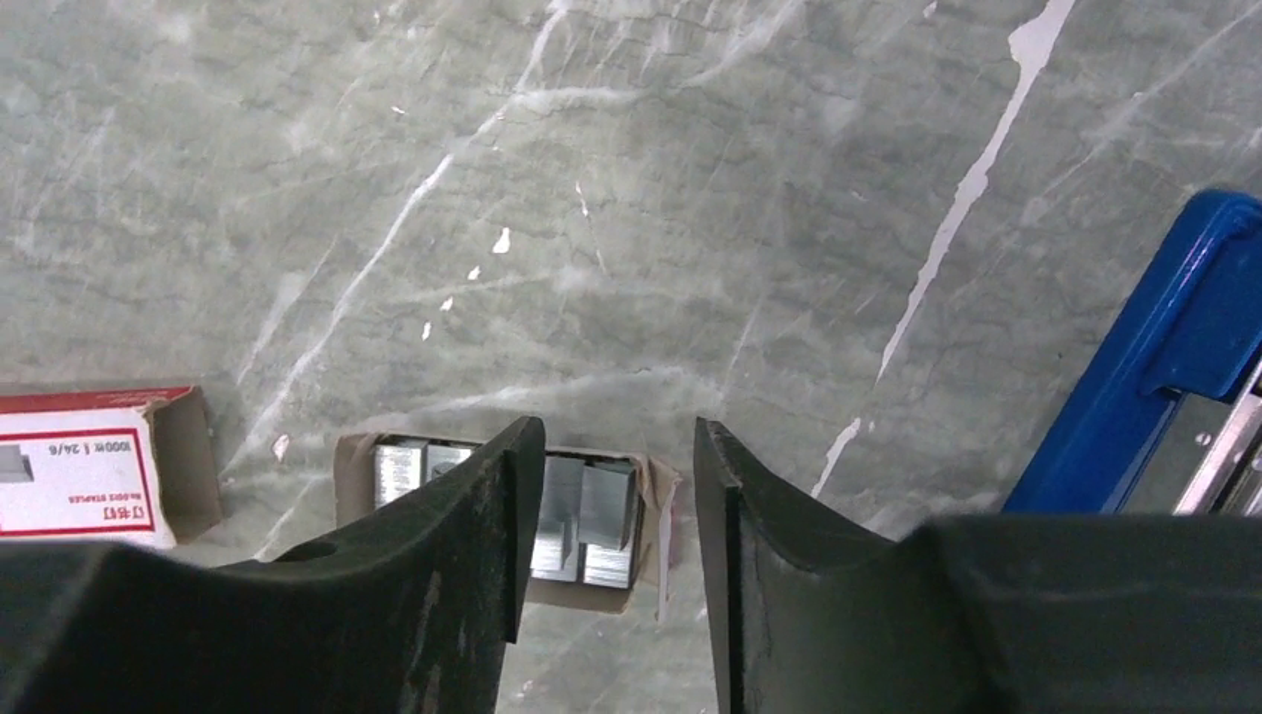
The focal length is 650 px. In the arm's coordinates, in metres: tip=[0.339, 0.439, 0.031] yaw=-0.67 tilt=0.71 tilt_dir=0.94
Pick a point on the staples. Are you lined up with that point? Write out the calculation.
Staples: at (593, 513)
Spot straight below the gripper: (624, 413)
Gap right in the image ~ -0.007 m
Gap up in the image ~ -0.025 m
Image right, in the arm's axes = (cos(yaw), sin(yaw)) = (cos(-0.67), sin(-0.67)) = (0.784, -0.621)
Image up, in the arm's axes = (-sin(yaw), cos(yaw)) = (0.621, 0.784)
Move = gap right * image right + gap up * image up = -0.007 * (0.784, -0.621) + (-0.025) * (0.621, 0.784) = (-0.021, -0.015) m
Goal = tip + move = (0.339, 0.439) + (-0.021, -0.015) = (0.318, 0.424) m
Length of the move = sqrt((-0.021)**2 + (-0.015)**2) = 0.026 m
Lined up (within 0.02 m)? 0.026 >= 0.02, so no
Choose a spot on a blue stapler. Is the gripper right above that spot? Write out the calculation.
Blue stapler: at (1183, 350)
Spot straight below the gripper: (624, 413)
Gap right in the image ~ 0.130 m
Gap up in the image ~ 0.019 m
Image right, in the arm's axes = (cos(yaw), sin(yaw)) = (cos(-0.67), sin(-0.67)) = (0.784, -0.621)
Image up, in the arm's axes = (-sin(yaw), cos(yaw)) = (0.621, 0.784)
Move = gap right * image right + gap up * image up = 0.130 * (0.784, -0.621) + 0.019 * (0.621, 0.784) = (0.114, -0.066) m
Goal = tip + move = (0.339, 0.439) + (0.114, -0.066) = (0.453, 0.373) m
Length of the move = sqrt(0.114**2 + (-0.066)**2) = 0.132 m
Lined up (within 0.02 m)? 0.132 >= 0.02, so no
